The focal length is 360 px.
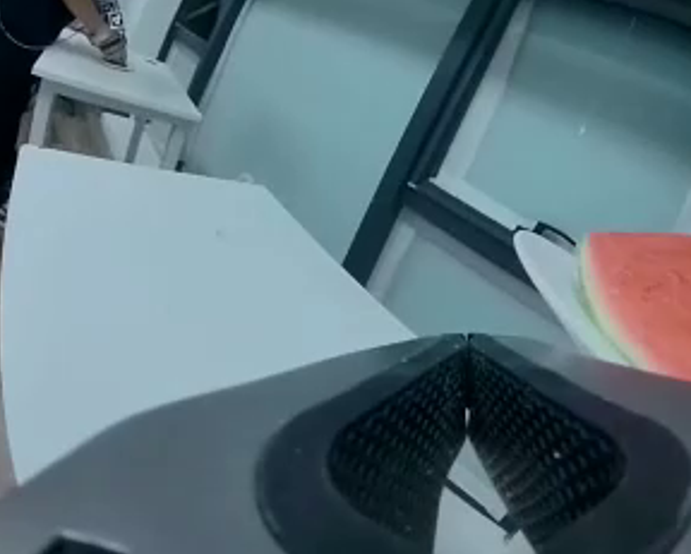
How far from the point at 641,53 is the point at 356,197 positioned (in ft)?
3.519

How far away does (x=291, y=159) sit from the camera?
1568 millimetres

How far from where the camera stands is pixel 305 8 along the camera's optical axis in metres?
1.462

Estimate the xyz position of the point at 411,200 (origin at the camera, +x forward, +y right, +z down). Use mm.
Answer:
(1109, 200, -234)

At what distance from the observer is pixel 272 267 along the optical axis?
733 millimetres

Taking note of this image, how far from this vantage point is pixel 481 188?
101.7 cm

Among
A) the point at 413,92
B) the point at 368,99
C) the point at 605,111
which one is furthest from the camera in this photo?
the point at 368,99

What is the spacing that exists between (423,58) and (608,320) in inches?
48.16

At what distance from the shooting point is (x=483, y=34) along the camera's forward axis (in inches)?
33.53

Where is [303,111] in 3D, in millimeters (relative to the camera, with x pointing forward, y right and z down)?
(1498, -211, -698)

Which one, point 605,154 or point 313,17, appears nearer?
point 605,154

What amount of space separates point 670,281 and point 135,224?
736mm

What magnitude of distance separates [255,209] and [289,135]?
810 mm

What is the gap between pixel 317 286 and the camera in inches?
29.15

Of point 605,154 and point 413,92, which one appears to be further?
point 413,92

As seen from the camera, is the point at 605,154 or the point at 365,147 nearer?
the point at 605,154

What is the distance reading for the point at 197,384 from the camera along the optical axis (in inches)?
17.82

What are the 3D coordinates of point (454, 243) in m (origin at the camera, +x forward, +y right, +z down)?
(1.101, 0.334, -0.095)

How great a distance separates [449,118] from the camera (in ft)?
3.227

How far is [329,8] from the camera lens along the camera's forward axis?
135.6 cm

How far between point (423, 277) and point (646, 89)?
89.5cm

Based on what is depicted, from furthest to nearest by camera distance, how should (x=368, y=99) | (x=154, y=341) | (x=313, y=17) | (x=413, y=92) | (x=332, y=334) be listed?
(x=313, y=17) → (x=368, y=99) → (x=413, y=92) → (x=332, y=334) → (x=154, y=341)

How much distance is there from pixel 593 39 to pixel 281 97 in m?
1.365
